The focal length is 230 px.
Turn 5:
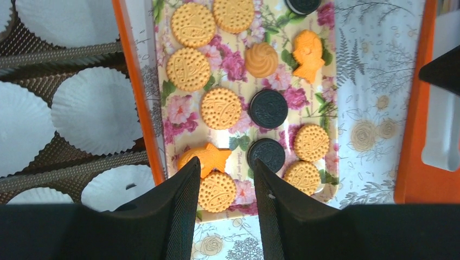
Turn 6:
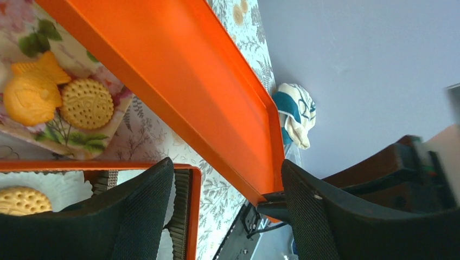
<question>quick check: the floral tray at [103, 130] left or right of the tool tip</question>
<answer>Left</answer>
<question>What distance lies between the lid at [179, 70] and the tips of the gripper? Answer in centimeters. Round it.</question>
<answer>Roughly 10 cm</answer>
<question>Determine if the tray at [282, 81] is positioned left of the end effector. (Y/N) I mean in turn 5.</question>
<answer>N</answer>
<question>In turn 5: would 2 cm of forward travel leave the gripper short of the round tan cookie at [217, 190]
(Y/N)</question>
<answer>Y</answer>
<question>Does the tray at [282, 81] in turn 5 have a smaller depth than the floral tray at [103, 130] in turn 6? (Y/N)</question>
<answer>N</answer>
